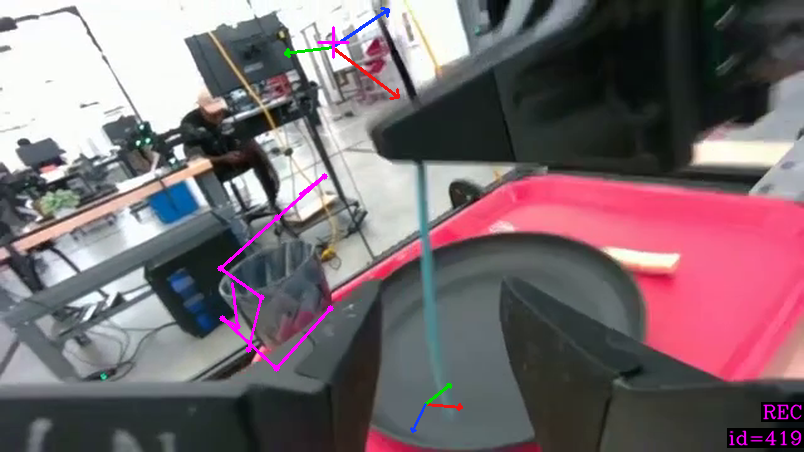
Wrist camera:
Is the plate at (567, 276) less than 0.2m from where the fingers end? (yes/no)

No.

